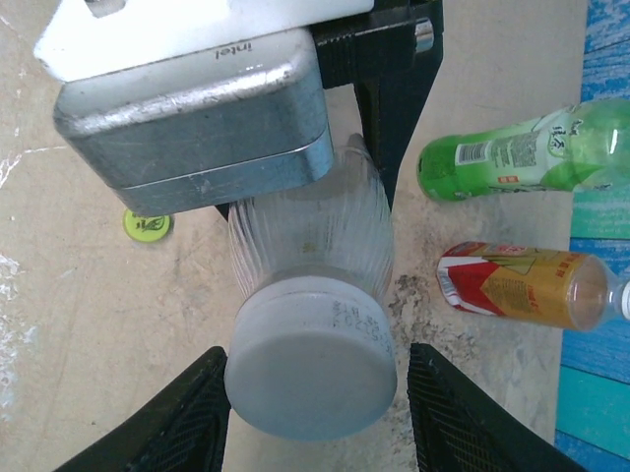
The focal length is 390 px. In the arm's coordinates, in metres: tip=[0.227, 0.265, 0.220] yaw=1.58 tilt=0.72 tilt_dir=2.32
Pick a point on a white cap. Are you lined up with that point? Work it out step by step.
White cap: at (311, 368)
Where the gripper would land if lowered vertically: (321, 365)
Gap right in the picture ≈ -0.008 m
Gap up in the picture ≈ 0.004 m
Picture right, in the arm's axes = (cos(yaw), sin(yaw)) = (cos(1.58), sin(1.58)) = (-0.009, 1.000)
Picture up, in the arm's axes = (-sin(yaw), cos(yaw)) = (-1.000, -0.009)
Move = gap right × picture right + gap up × picture up = -0.008 × (-0.009, 1.000) + 0.004 × (-1.000, -0.009) = (-0.004, -0.008) m
New position = tip + move = (0.227, 0.265) + (-0.004, -0.008) = (0.223, 0.257) m
Length of the move = √((-0.004)² + (-0.008)²) = 0.009 m
Lined up (within 0.02 m)? 0.009 < 0.02, so yes
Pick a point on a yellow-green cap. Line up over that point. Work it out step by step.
Yellow-green cap: at (141, 228)
Where the gripper would land if lowered vertically: (321, 365)
Gap right in the picture ≈ -0.015 m
Gap up in the picture ≈ 0.034 m
Picture right, in the arm's axes = (cos(yaw), sin(yaw)) = (cos(1.58), sin(1.58)) = (-0.009, 1.000)
Picture up, in the arm's axes = (-sin(yaw), cos(yaw)) = (-1.000, -0.009)
Move = gap right × picture right + gap up × picture up = -0.015 × (-0.009, 1.000) + 0.034 × (-1.000, -0.009) = (-0.034, -0.015) m
New position = tip + move = (0.227, 0.265) + (-0.034, -0.015) = (0.193, 0.250) m
Length of the move = √((-0.034)² + (-0.015)²) = 0.037 m
Already lined up (within 0.02 m)? 0.037 ≥ 0.02, so no
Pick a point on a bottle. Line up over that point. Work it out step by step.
Bottle: at (561, 289)
Where the gripper would land if lowered vertically: (321, 365)
Gap right in the picture ≈ 0.278 m
Gap up in the picture ≈ -0.020 m (measured parallel to the ground, though from here the point appears above the landing spot)
Picture right, in the arm's axes = (cos(yaw), sin(yaw)) = (cos(1.58), sin(1.58)) = (-0.009, 1.000)
Picture up, in the arm's axes = (-sin(yaw), cos(yaw)) = (-1.000, -0.009)
Move = gap right × picture right + gap up × picture up = 0.278 × (-0.009, 1.000) + (-0.020) × (-1.000, -0.009) = (0.017, 0.278) m
New position = tip + move = (0.227, 0.265) + (0.017, 0.278) = (0.244, 0.543) m
Length of the move = √(0.017² + 0.278²) = 0.279 m
Already lined up (within 0.02 m)? 0.279 ≥ 0.02, so no
